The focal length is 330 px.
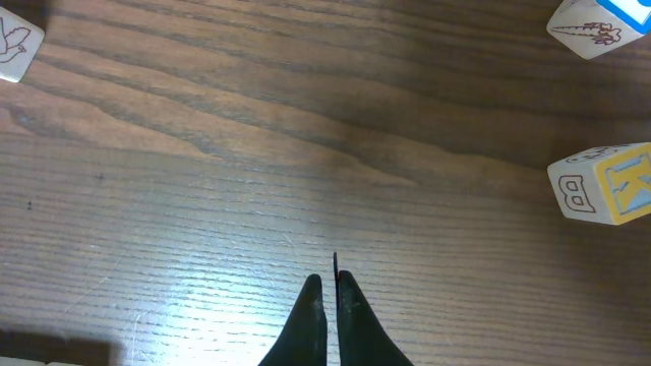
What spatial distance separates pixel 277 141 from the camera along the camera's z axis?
171 mm

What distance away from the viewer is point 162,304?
16.9cm

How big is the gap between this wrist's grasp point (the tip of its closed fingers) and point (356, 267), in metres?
0.081

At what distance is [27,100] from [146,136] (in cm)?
6.2

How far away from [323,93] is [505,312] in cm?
15.2

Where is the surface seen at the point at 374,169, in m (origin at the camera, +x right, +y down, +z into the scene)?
(0.027, -0.006, 0.173)

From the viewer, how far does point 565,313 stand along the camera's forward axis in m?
0.178

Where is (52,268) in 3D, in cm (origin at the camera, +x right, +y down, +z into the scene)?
(-13.8, 4.5, 16.7)

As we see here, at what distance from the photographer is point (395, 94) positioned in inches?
6.81

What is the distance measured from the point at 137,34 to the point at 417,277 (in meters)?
0.192

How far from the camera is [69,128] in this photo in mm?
167

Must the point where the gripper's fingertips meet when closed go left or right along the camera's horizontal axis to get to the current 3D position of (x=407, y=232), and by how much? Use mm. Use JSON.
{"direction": "right", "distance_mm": 45}

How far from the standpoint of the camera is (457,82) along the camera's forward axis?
0.174 metres

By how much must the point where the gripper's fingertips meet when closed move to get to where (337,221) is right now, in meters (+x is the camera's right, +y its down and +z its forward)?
(0.008, -0.014, 0.078)

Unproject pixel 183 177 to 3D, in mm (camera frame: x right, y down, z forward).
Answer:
(-71, -2, 169)

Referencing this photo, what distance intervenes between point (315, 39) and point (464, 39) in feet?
0.259

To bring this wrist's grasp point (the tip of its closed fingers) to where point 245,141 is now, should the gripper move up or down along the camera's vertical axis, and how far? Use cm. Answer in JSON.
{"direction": "up", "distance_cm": 5.5}

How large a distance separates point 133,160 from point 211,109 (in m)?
0.047

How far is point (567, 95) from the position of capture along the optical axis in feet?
0.579

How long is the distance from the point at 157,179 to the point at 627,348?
10.53 inches

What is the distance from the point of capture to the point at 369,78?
172mm

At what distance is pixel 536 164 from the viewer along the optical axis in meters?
0.176
